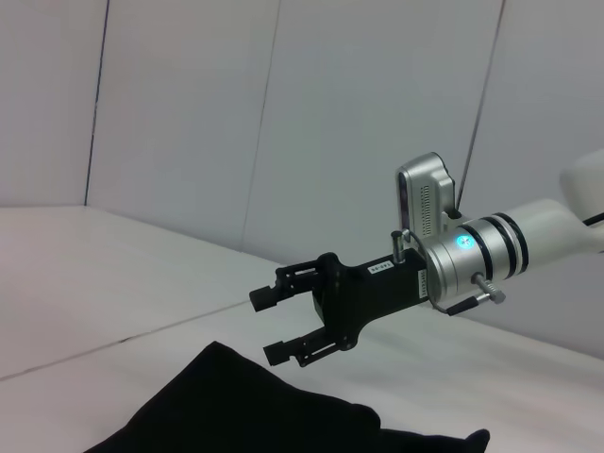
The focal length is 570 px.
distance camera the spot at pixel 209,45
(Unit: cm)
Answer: 105.8
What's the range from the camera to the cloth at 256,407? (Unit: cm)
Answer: 47.9
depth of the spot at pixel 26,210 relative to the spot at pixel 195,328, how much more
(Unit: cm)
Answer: 41.9
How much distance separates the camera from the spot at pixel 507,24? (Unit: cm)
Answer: 84.4
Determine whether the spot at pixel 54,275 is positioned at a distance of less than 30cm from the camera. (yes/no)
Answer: no
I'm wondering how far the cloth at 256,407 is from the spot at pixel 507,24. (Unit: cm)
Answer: 67.0
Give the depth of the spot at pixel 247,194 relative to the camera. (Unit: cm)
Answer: 105.5
